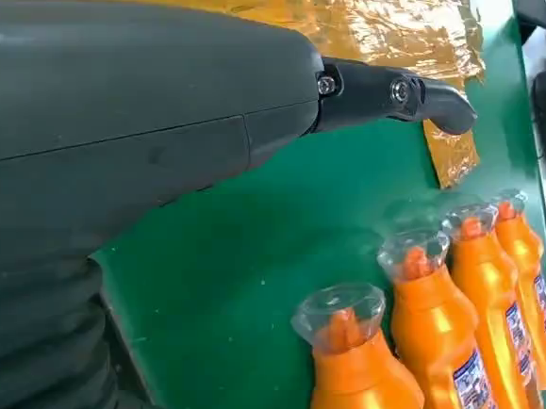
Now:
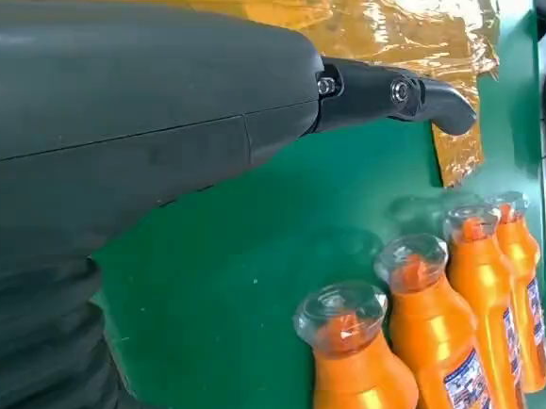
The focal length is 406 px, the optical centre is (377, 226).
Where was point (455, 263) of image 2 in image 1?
[456, 262]
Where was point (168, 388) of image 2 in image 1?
[184, 388]
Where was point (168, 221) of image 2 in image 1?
[175, 227]
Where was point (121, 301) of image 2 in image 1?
[135, 303]
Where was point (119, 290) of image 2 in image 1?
[133, 293]
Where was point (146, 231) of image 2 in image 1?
[156, 236]
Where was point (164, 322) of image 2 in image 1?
[177, 323]
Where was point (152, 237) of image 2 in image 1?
[161, 241]
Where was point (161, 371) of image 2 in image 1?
[177, 371]
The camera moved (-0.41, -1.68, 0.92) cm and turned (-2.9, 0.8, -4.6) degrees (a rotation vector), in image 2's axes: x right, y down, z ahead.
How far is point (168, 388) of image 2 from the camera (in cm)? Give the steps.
Same point in image 1: (184, 388)
Lens distortion: small
Without the rotation = (184, 388) rotated by (2.9, -0.8, 4.6) degrees = (169, 350)
Parallax in y = 350 - 388 = -38 px
Pixels from centre = 350 - 226 = 124 px
Depth = (focal length · move down - pixels from centre · move ahead) / parallax = (406 · (-1.68) - 124 · 0.92) / (-38) = (-682.08 - 114.08) / (-38) = -796.16 / (-38) = 21.0 cm
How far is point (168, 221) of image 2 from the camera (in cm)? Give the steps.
Same point in image 1: (175, 227)
Lens distortion: small
Without the rotation = (175, 227) rotated by (2.9, -0.8, 4.6) degrees = (169, 190)
Parallax in y = 190 - 221 = -31 px
Pixels from centre = 190 - 226 = -36 px
Depth = (focal length · move down - pixels from centre · move ahead) / parallax = (406 · (-1.68) - (-36) · 0.92) / (-31) = (-682.08 - (-33.12)) / (-31) = -648.96 / (-31) = 20.9 cm
